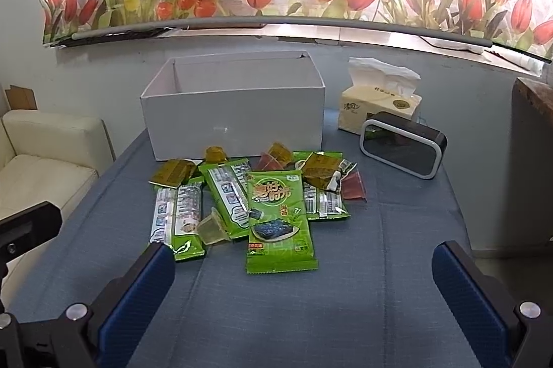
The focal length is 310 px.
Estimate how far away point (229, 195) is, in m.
0.39
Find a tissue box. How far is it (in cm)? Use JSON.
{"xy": [360, 102], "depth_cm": 52.8}
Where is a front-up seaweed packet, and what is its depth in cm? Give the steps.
Pixel: (279, 245)
Opposite edges: (249, 223), (307, 220)
Size in pixels = √((307 - 249)² + (223 - 220)²) = 58 px
Real size ≈ 6.8 cm
Depth = focal length · real size / size in pixels = 310 · 6.8 / 58 = 36.3 cm
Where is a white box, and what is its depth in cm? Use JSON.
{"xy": [240, 104], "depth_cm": 45.2}
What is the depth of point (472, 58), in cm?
64.8
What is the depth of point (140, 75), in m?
0.78
